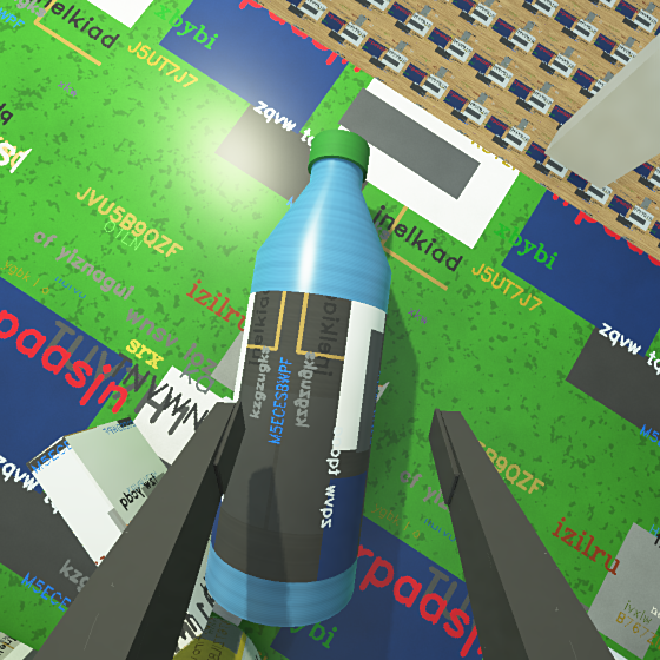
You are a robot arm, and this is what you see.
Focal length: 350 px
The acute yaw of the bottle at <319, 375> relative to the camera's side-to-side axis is 82 deg.
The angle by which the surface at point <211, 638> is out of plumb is 0 deg.
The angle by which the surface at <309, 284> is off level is 8 deg.
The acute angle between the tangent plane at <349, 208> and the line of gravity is 57 deg.
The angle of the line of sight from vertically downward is 6 deg.
